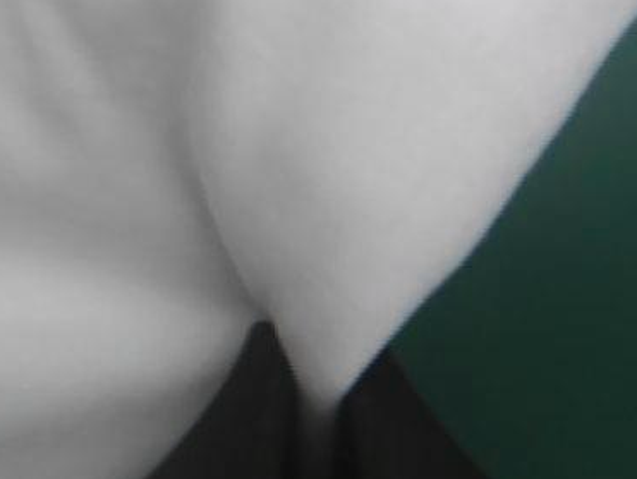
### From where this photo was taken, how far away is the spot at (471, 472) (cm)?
8.4 centimeters

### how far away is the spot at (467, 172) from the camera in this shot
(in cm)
11.1 centimeters

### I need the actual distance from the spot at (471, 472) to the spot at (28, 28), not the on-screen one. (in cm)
8.3 centimeters

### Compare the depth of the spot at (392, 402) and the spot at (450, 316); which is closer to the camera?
the spot at (392, 402)

